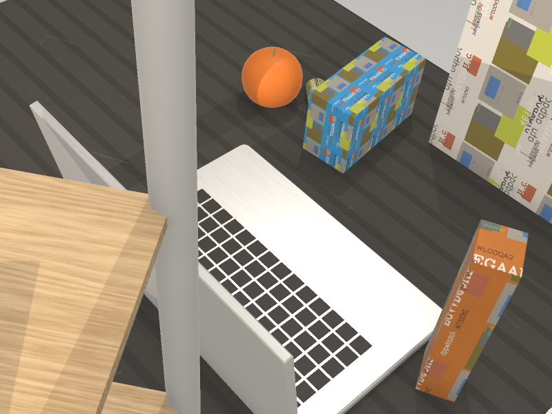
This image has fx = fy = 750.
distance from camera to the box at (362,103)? around 83.6cm
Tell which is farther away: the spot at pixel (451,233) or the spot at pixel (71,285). the spot at pixel (451,233)
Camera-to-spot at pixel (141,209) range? around 32.8cm
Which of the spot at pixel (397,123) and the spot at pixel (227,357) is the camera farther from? the spot at pixel (397,123)
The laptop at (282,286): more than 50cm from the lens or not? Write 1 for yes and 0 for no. 1
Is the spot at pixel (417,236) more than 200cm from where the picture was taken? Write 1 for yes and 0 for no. 0
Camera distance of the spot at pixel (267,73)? around 90.4cm
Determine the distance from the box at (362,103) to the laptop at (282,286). around 22.9cm
